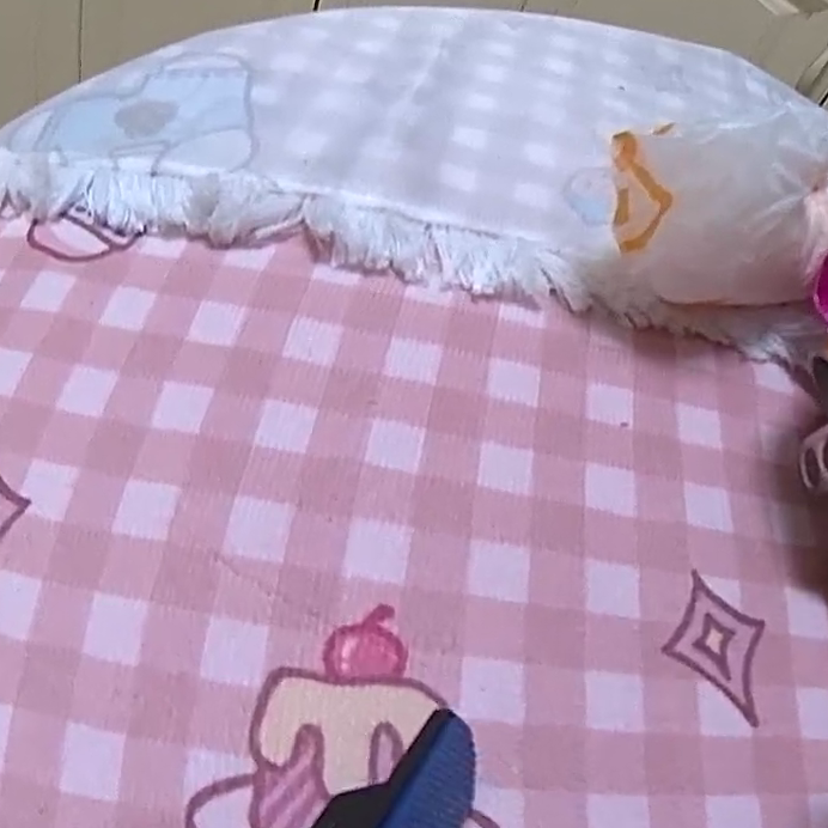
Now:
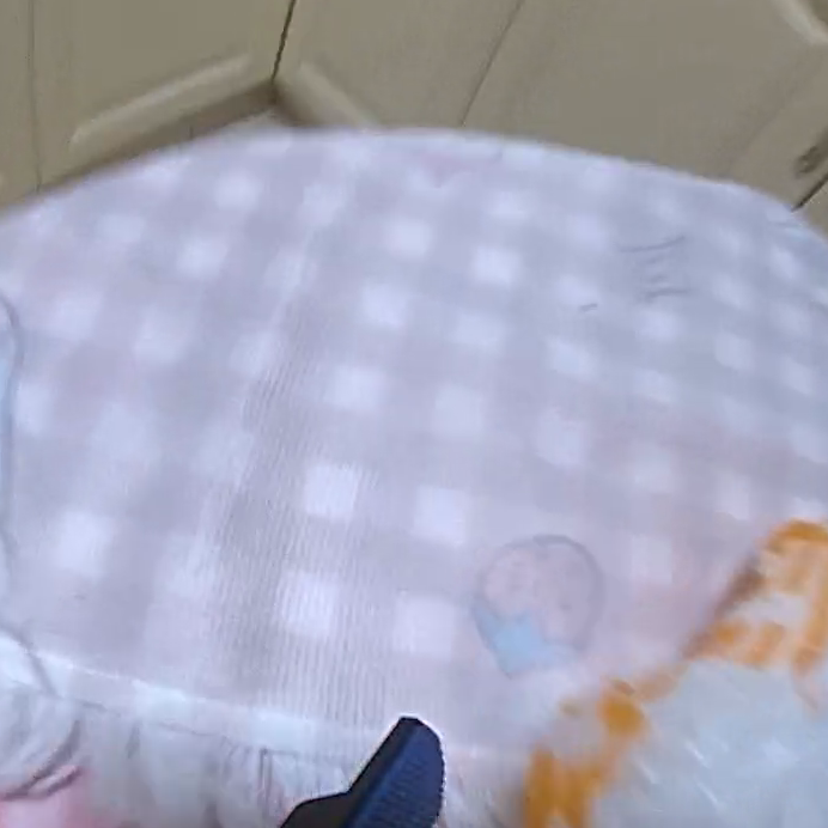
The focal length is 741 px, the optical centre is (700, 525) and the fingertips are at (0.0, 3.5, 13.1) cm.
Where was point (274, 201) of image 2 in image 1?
[411, 28]
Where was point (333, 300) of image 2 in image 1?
[459, 67]
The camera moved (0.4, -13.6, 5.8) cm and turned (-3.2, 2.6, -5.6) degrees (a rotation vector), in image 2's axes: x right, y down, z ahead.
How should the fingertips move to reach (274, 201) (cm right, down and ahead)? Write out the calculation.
Same point in image 1: (411, 28)
Lens distortion: too large to triangulate
Estimated depth ≈ 15.0 cm
Right of the camera ≈ -10.7 cm
Down from the camera ≈ -8.1 cm
From the fingertips = (right, down, depth) - fingertips = (-10.7, -8.1, 15.0) - (0.0, 3.5, 13.1) = (-10.7, -11.6, 1.9) cm
Between the fingers? no
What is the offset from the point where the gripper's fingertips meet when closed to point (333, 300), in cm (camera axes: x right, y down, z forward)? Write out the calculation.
Same point in image 1: (459, 67)
Lens distortion: too large to triangulate
Estimated depth ≈ 15.0 cm
Right of the camera ≈ -8.5 cm
Down from the camera ≈ -5.2 cm
From the fingertips = (right, down, depth) - fingertips = (-8.5, -5.2, 15.0) - (0.0, 3.5, 13.1) = (-8.5, -8.7, 1.9) cm
Between the fingers? no
